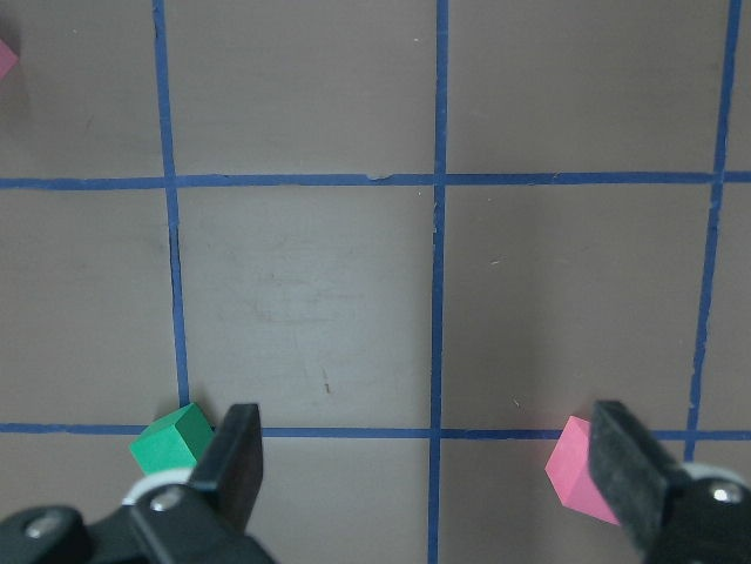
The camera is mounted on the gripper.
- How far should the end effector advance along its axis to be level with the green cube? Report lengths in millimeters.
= 286
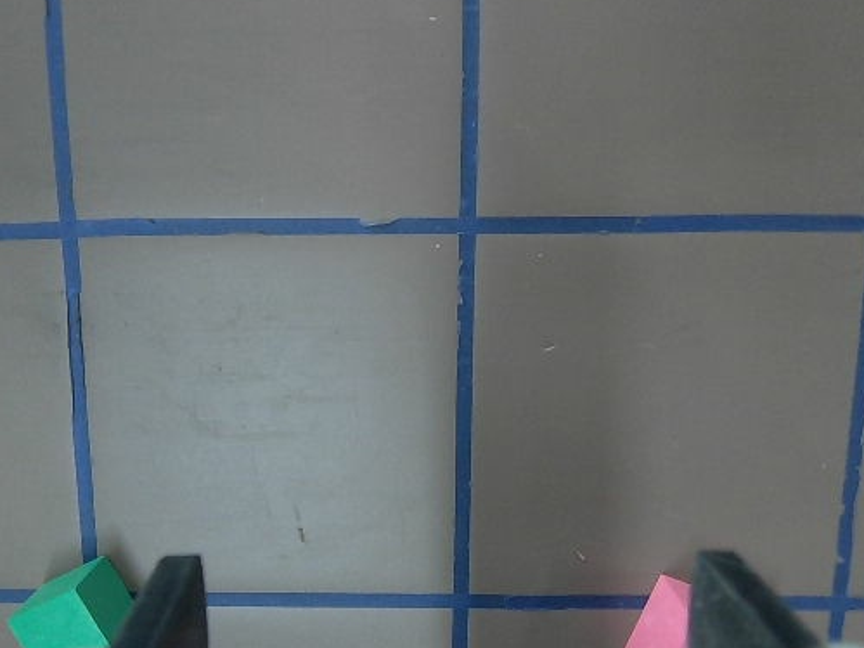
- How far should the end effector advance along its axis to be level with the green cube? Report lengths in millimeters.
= 284
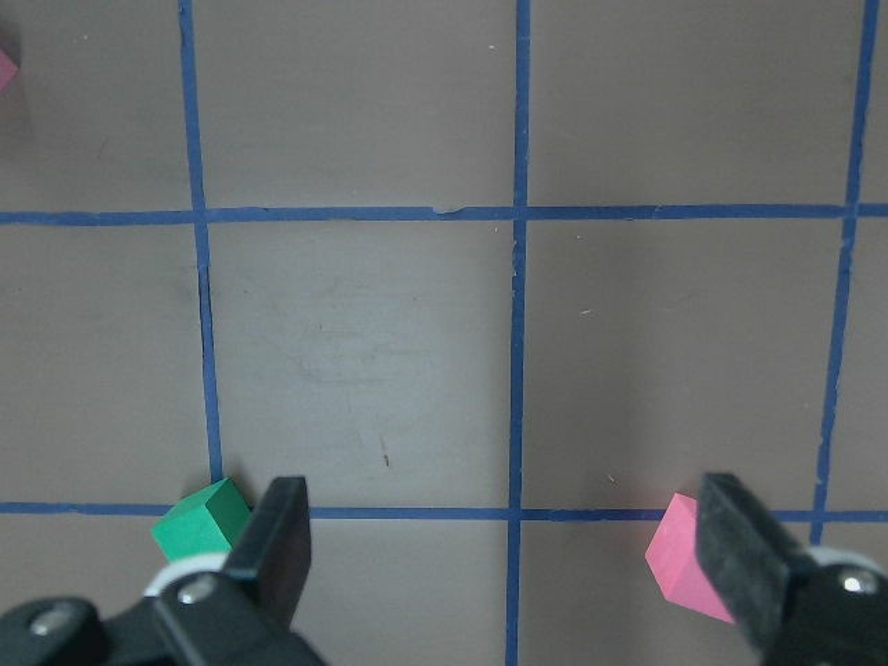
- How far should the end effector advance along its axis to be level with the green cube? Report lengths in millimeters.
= 284
